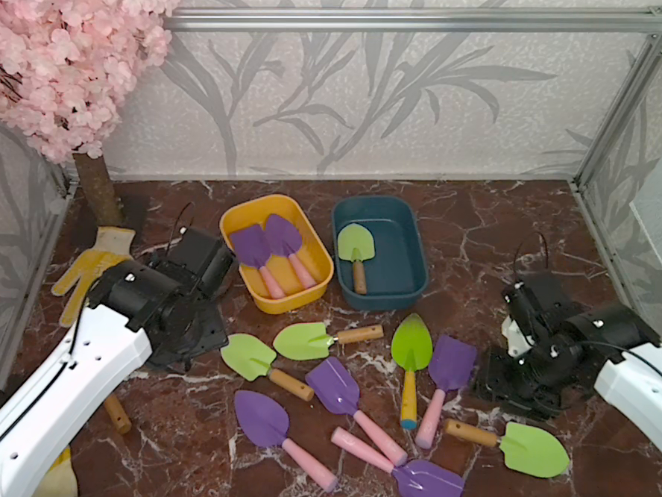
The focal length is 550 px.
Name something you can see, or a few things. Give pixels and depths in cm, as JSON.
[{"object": "green square shovel wooden handle", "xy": [355, 243], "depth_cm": 110.8}, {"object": "dark teal storage box", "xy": [396, 277], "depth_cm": 104.6}, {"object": "pink cherry blossom tree", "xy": [43, 5], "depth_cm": 67.3}, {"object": "green trowel yellow handle", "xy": [411, 344], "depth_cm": 96.9}, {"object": "green shovel", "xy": [114, 408], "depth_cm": 87.6}, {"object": "yellow storage box", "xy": [283, 263], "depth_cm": 108.5}]
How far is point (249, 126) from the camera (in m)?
1.171
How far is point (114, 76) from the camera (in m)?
0.842
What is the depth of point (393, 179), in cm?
124.2
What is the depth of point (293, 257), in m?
1.078
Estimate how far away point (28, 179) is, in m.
1.150
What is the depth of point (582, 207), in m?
1.222
